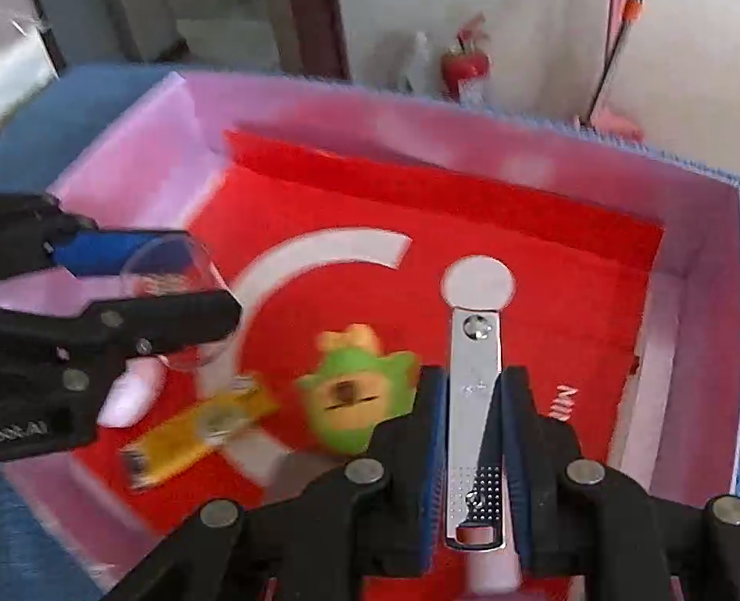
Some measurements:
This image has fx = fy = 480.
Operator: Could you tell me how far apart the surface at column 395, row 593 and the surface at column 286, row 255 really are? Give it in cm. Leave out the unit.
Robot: 17
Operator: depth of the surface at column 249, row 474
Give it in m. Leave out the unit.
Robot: 0.19
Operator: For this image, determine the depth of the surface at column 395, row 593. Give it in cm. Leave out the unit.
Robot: 16
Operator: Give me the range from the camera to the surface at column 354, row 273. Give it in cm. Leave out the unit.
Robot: 24
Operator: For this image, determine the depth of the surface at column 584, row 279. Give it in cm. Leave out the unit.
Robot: 20
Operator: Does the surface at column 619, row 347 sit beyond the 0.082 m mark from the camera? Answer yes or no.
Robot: Yes
